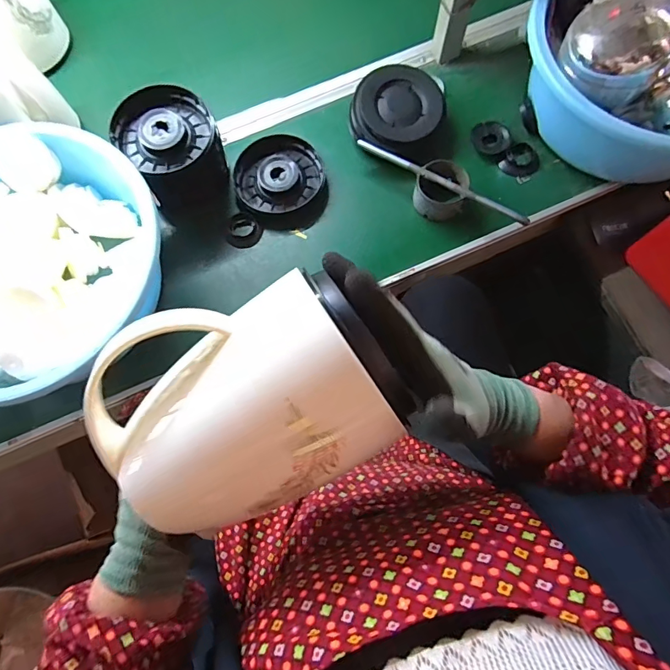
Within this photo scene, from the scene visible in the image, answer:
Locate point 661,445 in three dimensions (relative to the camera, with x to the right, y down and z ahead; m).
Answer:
(0.252, 0.085, 0.340)

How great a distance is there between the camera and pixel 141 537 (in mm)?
317

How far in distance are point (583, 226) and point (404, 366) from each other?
0.690 m

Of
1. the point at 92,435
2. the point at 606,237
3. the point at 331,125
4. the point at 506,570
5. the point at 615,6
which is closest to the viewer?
the point at 506,570

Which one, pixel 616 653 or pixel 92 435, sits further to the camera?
pixel 92 435

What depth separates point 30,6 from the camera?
720 mm

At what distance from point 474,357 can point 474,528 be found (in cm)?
40.4

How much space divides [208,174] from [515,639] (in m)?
0.649

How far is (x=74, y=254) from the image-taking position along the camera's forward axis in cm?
61.5

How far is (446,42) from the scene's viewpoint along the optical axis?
74.3 cm

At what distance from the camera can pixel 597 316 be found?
2.760 feet

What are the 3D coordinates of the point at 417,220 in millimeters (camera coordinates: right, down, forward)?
(131, -183, 705)

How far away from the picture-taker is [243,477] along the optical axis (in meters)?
0.286

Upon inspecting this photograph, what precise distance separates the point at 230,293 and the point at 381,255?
0.813 ft

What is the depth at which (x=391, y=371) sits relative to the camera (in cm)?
27.8

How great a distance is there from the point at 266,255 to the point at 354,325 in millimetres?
438

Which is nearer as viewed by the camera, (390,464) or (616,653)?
(616,653)

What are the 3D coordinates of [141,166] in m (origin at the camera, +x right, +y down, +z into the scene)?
(-0.272, -0.235, 0.606)

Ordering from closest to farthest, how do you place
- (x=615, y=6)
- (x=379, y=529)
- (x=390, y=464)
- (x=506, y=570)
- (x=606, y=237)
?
(x=506, y=570) < (x=379, y=529) < (x=390, y=464) < (x=615, y=6) < (x=606, y=237)

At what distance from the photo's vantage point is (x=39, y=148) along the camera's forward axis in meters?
0.595

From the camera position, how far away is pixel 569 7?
65.7cm

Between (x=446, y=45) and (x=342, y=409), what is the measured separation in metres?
0.739

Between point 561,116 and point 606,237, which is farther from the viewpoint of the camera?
point 606,237
